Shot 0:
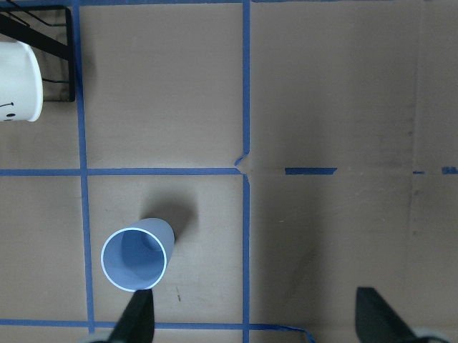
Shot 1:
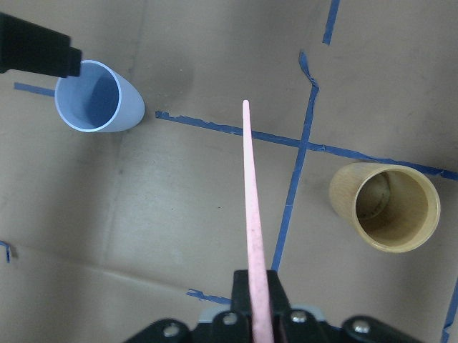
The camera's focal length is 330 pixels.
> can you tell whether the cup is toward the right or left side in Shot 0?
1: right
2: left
2
